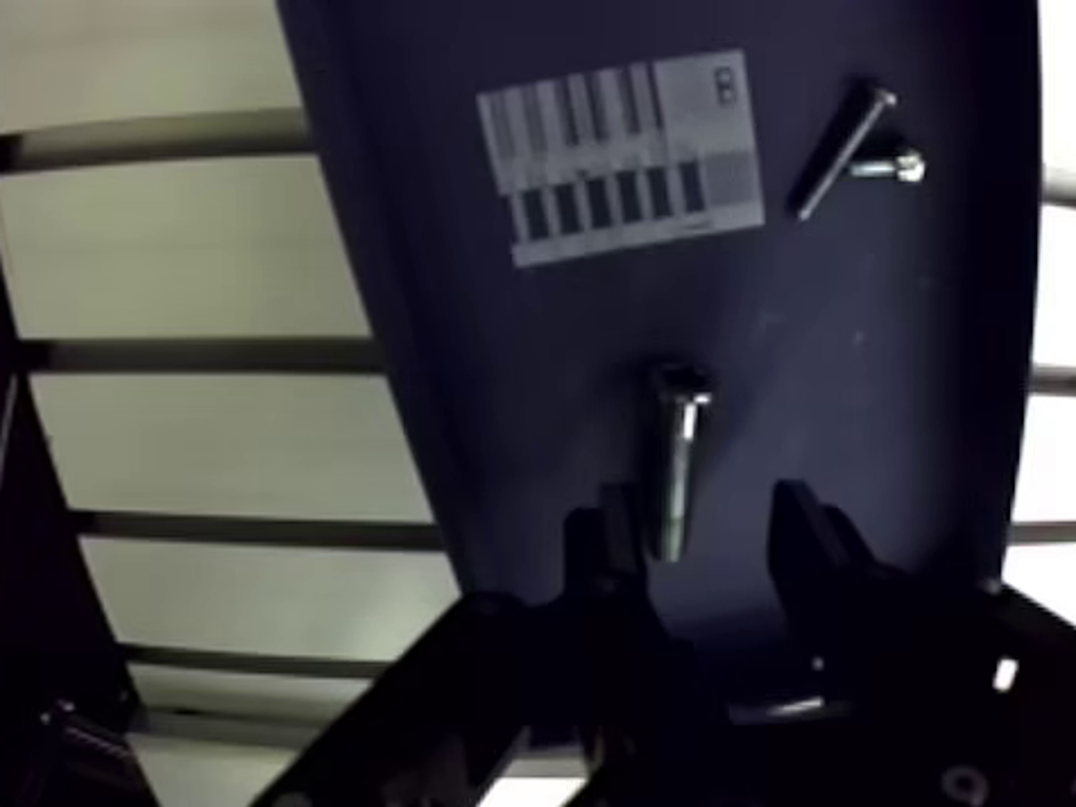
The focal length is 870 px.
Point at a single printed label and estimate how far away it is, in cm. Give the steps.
Position in the image: (617, 153)
Edges: (495, 180), (756, 134)
Size in the image = √((756 − 495)² + (180 − 134)²) = 265 px
Actual size ≈ 5.1 cm
Distance = focal length × actual size / size in the image = 870 × 5.1 / 265 = 16.7 cm
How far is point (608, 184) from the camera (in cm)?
16.1
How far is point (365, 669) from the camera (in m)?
0.241
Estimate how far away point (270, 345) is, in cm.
19.0
